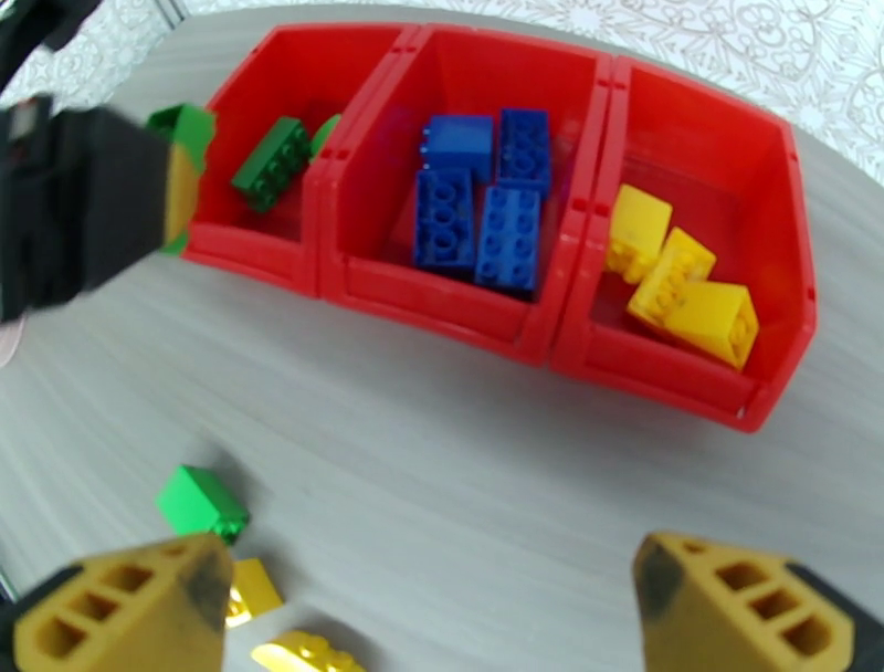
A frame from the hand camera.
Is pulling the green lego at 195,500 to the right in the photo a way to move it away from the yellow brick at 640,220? no
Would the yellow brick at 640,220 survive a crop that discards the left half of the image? yes
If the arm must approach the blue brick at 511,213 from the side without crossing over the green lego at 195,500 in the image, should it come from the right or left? right
